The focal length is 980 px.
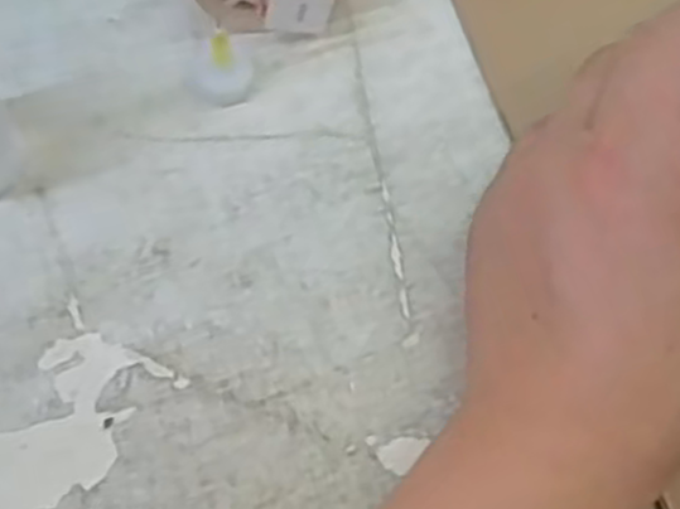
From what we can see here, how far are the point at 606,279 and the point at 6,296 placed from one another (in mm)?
183

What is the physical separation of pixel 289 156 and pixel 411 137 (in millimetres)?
42

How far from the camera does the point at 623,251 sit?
9.30 inches

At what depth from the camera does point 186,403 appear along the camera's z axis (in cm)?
30.1

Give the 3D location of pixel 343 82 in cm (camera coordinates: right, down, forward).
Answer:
(0.2, -5.9, 33.5)

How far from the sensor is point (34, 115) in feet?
1.058

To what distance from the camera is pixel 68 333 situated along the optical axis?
307mm

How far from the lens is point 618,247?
9.32 inches

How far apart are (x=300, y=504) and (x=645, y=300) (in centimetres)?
12.0

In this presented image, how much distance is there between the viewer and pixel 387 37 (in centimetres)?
34.1

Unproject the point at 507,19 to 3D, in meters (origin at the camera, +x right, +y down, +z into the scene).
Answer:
(0.059, -0.082, 0.340)

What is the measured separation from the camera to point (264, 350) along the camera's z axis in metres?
0.306

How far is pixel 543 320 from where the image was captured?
24.9 centimetres

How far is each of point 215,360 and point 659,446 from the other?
0.440ft

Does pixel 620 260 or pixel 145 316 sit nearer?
pixel 620 260

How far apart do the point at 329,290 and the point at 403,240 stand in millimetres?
29

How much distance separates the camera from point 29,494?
291 millimetres

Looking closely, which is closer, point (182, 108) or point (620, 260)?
point (620, 260)

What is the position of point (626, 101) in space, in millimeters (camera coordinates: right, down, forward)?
(73, -39, 247)

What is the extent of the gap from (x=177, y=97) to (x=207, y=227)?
0.157 feet
